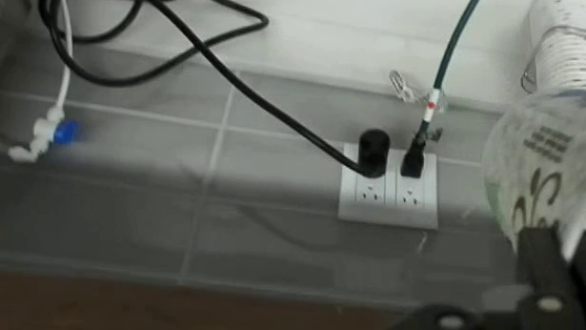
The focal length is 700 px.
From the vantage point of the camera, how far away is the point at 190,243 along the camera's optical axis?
749 millimetres

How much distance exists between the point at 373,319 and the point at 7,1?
57.6cm

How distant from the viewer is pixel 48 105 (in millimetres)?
831

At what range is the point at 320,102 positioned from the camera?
2.894ft

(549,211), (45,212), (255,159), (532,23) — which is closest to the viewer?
(549,211)

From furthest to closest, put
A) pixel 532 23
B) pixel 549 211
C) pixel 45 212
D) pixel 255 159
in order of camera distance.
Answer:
pixel 532 23, pixel 255 159, pixel 45 212, pixel 549 211

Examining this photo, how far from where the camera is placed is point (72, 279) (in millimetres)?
346

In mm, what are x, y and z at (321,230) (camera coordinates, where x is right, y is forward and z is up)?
(32, 772, -72)

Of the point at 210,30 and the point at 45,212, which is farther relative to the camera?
the point at 210,30

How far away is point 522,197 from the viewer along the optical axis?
183 millimetres

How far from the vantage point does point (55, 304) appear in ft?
1.102

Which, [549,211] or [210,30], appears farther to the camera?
[210,30]

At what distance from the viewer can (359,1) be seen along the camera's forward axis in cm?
93.3

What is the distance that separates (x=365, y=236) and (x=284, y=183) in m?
0.111

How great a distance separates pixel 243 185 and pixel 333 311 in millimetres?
467

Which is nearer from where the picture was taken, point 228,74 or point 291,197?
point 291,197

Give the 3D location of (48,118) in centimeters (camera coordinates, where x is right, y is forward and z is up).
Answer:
(-24.8, 79.1, 4.6)

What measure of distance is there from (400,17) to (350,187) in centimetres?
27.3

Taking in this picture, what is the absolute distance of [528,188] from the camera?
0.182 meters

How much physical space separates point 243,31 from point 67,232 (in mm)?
311

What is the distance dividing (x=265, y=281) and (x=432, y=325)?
62.4 centimetres

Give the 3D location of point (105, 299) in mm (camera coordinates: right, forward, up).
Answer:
(-84, 339, -62)

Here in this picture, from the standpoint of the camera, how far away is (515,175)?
0.194 meters
